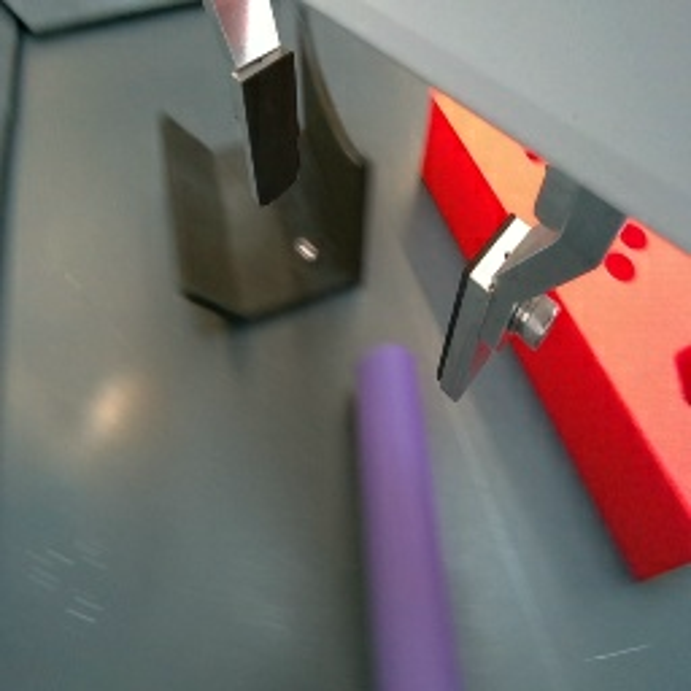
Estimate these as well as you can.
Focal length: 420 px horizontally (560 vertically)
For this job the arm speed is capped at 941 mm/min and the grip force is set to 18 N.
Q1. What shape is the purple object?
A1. A long cylinder

Q2. From where this photo was taken, how far away is the spot near (570,338)? (Unit: mm) Just the number.
A2. 204

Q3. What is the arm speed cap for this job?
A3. The arm speed is capped at 941 mm/min.

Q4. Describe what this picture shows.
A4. Two gripper fingers reach over a grey surface holding a purple rod, a dark angled metal bracket and a red block with holes.

Q5. How far into the scene is the point at (371,630), counting from the camera? (Unit: mm) Just the number.
A5. 190

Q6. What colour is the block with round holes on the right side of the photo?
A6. Bright red

Q7. closer one? the point at (630,457) / the point at (79,365)
A7. point at (630,457)

